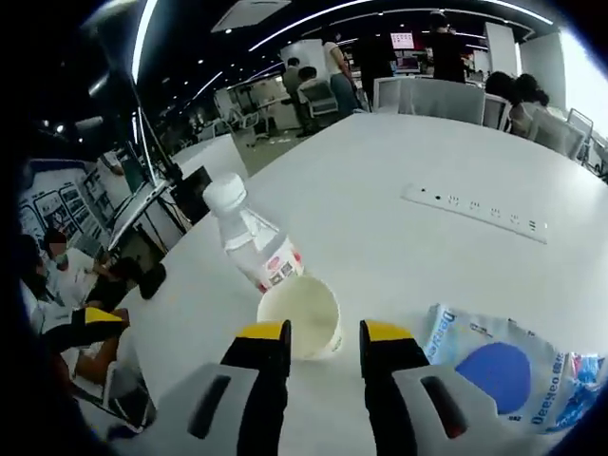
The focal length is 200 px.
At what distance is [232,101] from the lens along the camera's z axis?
3689mm

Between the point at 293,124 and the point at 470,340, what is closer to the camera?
the point at 470,340

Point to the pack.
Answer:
[499, 366]

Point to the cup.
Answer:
(302, 312)

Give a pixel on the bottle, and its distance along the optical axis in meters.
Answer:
(249, 237), 0.162 meters

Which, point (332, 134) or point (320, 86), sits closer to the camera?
point (332, 134)

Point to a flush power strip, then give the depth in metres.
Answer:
(475, 204), 0.289 metres

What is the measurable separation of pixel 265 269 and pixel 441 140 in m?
0.64

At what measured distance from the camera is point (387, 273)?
0.829 feet

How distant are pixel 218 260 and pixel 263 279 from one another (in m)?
0.23

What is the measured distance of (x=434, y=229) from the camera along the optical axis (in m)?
0.28

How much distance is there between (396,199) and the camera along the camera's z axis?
35.2cm

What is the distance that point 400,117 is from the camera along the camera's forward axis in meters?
0.75

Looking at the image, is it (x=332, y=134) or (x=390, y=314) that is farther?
(x=332, y=134)

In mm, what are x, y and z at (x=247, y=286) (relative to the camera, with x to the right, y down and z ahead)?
(-115, 86, 297)

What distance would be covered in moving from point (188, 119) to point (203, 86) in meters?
0.95

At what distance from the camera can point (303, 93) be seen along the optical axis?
2328 millimetres

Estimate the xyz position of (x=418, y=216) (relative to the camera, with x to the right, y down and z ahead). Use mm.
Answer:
(165, -27, 309)

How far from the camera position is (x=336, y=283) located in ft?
0.86

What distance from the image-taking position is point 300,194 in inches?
17.57

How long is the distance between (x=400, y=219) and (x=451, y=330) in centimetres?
19.7
